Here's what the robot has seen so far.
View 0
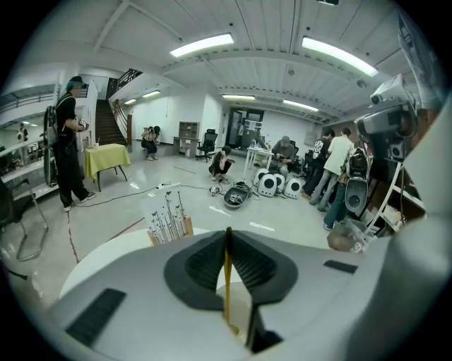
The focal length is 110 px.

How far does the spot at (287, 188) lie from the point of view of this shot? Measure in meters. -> Approximately 2.05 metres
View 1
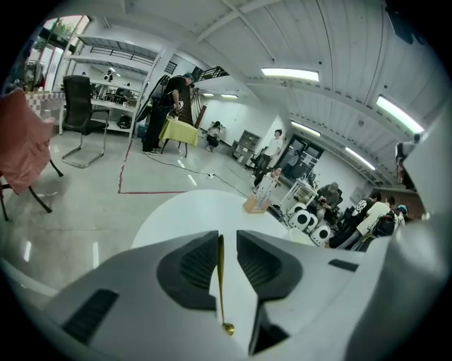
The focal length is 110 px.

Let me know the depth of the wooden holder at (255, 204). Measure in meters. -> Approximately 0.36 metres
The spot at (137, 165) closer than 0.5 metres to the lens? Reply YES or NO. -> NO
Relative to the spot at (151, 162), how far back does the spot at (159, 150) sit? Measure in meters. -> Approximately 0.46 metres
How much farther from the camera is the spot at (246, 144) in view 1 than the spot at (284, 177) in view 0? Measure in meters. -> 2.06 metres
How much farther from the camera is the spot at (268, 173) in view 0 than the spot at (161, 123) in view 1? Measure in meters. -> 0.63 metres
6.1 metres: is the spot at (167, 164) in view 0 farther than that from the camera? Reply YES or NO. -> NO
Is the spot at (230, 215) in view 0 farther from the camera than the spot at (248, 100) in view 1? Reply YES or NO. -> NO
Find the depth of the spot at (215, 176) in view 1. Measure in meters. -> Approximately 2.09 metres
